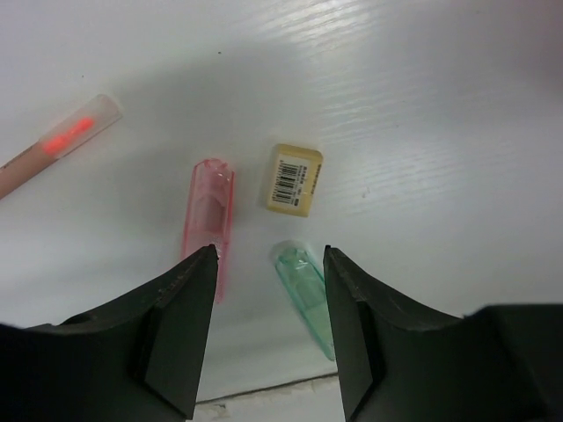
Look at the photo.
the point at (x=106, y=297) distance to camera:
0.207 meters
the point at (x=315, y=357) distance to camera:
0.231 meters
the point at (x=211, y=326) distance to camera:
0.219 meters
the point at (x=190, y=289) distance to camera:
0.109 meters
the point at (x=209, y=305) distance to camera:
0.139 meters
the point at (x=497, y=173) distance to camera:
0.185 meters
